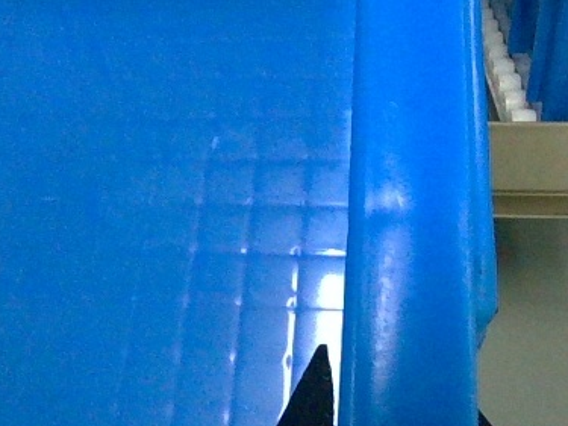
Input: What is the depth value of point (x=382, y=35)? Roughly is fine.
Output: Its depth is about 9 centimeters.
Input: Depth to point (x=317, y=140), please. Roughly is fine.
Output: Point (x=317, y=140) sits about 27 centimeters away.
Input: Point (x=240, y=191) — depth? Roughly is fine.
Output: About 27 centimeters from the camera.
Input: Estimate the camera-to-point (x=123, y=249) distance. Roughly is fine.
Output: Estimated at 26 centimeters.
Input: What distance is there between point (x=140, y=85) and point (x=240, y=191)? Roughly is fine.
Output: Around 7 centimeters, point to point.
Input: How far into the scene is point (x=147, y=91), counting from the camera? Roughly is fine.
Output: 29 centimeters.
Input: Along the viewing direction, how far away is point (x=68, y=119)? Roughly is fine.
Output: Its depth is about 29 centimeters.
